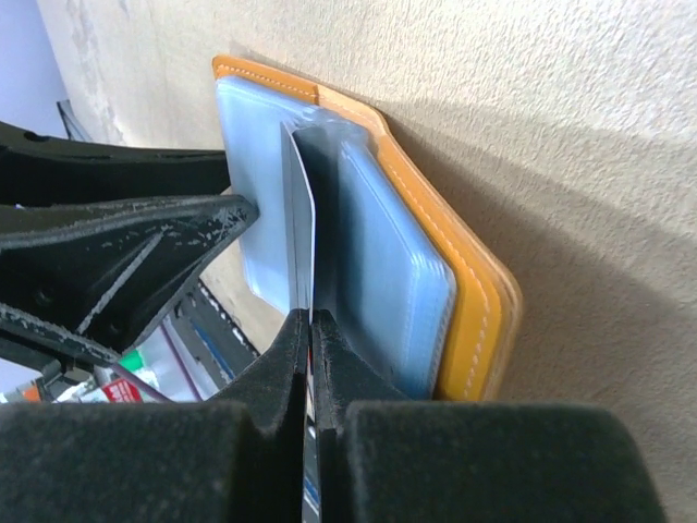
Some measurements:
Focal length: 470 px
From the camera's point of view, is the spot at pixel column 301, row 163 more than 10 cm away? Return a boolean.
True
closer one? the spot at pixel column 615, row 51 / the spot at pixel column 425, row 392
The spot at pixel column 615, row 51.
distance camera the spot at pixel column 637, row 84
7.6 cm.
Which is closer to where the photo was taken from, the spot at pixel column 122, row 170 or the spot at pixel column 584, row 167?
The spot at pixel column 584, row 167.
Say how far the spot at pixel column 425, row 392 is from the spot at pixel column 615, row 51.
7.4 cm.
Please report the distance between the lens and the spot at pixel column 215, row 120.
21.5 cm.
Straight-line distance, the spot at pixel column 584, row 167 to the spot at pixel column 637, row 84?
1.6 cm.
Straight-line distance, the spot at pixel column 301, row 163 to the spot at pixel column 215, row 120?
9.4 cm.
